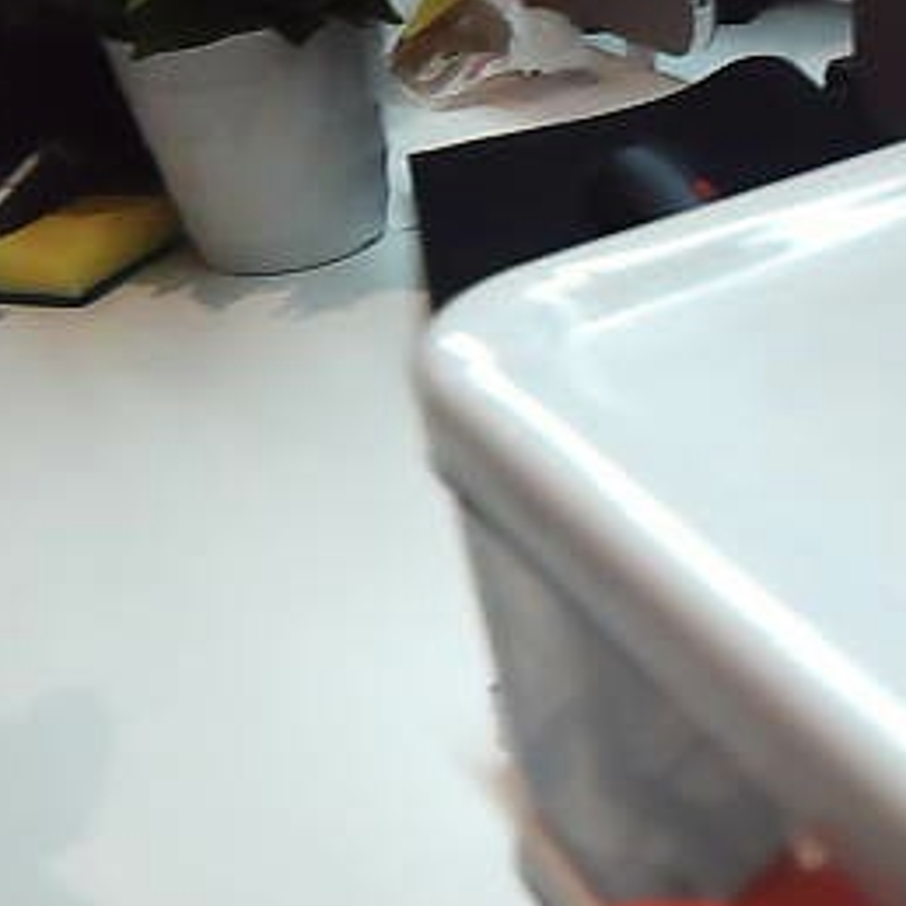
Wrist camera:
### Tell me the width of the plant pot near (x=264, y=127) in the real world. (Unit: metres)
0.129 m

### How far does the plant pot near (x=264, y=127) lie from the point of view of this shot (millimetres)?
880 mm

